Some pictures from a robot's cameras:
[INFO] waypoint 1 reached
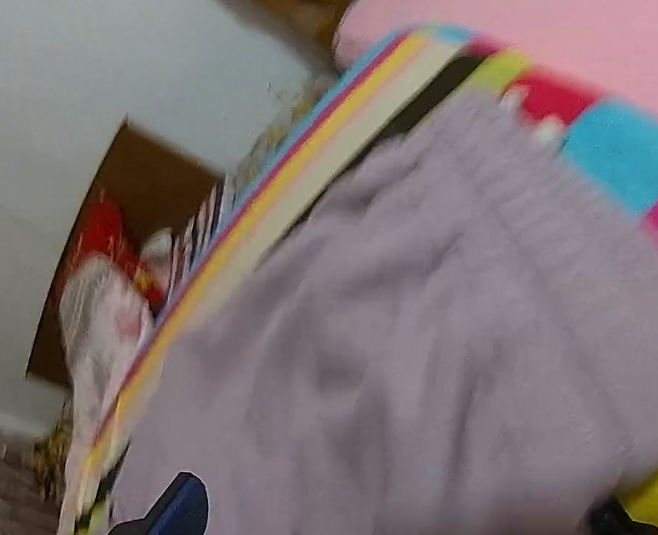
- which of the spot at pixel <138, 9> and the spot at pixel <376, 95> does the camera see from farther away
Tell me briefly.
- the spot at pixel <138, 9>
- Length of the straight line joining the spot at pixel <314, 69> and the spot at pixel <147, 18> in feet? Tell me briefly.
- About 2 feet.
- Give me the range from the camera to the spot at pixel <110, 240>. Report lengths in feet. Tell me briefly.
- Around 5 feet.
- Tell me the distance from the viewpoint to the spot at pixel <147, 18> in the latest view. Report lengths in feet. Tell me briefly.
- 4 feet from the camera.
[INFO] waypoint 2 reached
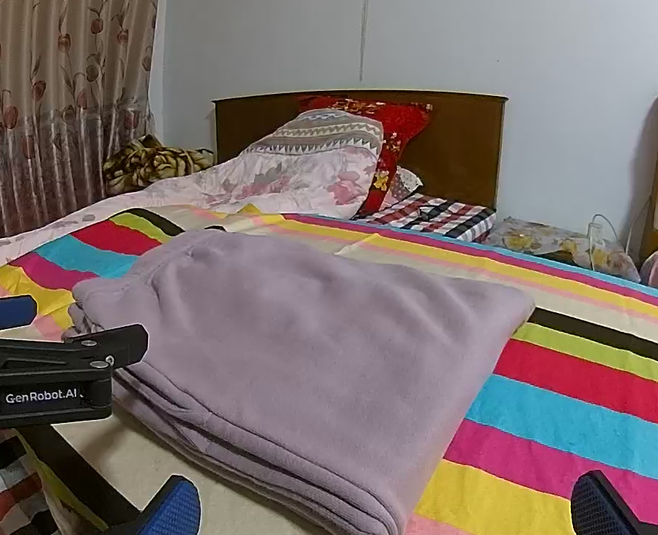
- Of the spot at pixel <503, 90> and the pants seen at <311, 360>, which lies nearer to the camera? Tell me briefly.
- The pants seen at <311, 360> is closer to the camera.
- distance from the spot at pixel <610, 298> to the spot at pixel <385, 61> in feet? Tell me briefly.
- About 5 feet, straight-line.
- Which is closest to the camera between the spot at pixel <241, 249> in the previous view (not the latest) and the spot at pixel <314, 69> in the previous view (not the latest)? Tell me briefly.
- The spot at pixel <241, 249> in the previous view (not the latest) is nearer.
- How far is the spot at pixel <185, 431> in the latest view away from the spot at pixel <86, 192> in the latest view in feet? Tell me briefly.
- Close to 7 feet.
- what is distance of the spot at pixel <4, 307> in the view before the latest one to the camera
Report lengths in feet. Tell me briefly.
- 6 feet.
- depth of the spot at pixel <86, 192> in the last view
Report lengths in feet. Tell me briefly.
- About 7 feet.
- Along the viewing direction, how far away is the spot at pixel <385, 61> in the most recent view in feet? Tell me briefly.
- The camera is 6 feet from the spot at pixel <385, 61> in the most recent view.
